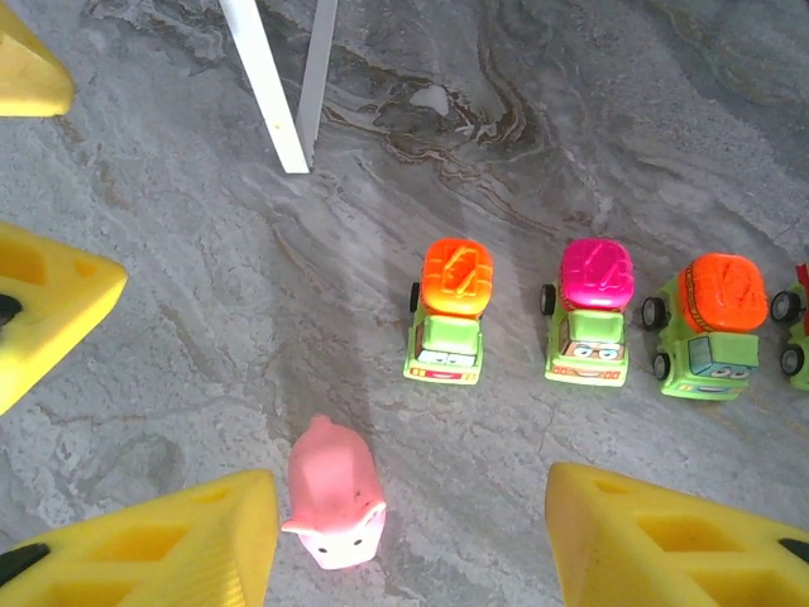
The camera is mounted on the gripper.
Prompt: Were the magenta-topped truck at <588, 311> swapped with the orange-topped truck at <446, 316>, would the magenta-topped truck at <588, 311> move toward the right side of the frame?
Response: No

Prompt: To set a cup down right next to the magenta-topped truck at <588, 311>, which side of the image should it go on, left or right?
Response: Right

